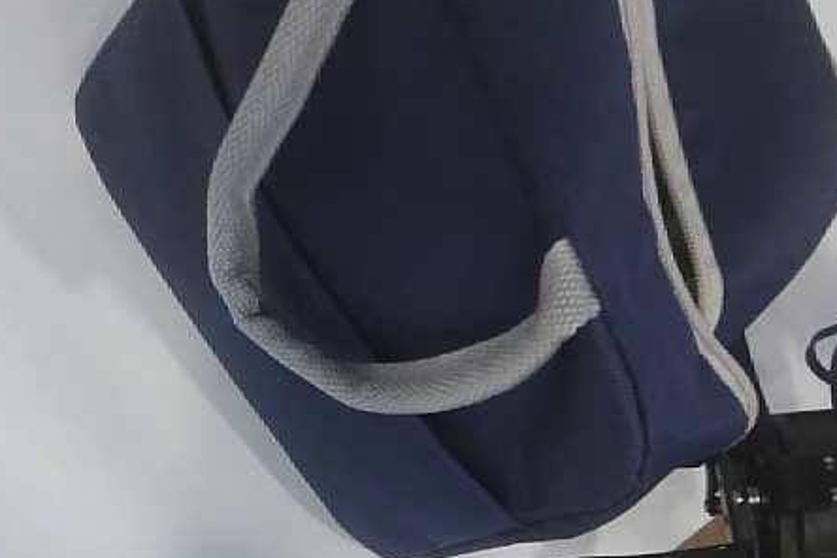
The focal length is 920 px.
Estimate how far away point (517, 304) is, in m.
0.253
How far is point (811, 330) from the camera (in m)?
0.532
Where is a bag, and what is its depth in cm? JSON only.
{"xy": [470, 247], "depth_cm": 25.9}
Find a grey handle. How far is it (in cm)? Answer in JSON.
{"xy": [462, 377], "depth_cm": 26.2}
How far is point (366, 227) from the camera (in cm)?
27.8
